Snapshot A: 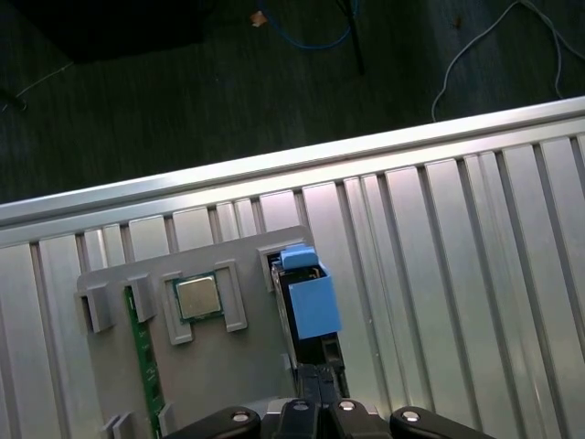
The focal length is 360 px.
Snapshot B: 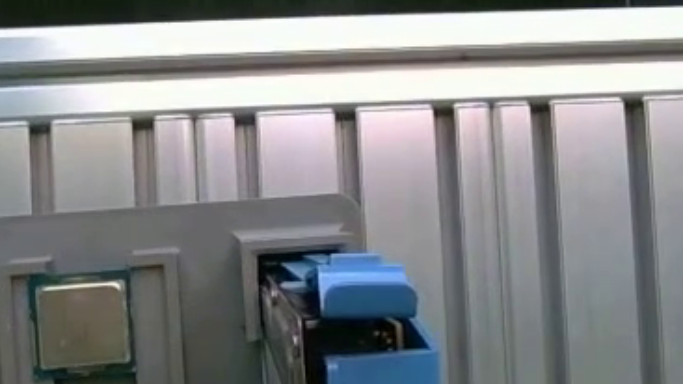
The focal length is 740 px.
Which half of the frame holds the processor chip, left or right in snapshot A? Left
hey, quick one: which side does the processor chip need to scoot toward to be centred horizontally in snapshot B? Right
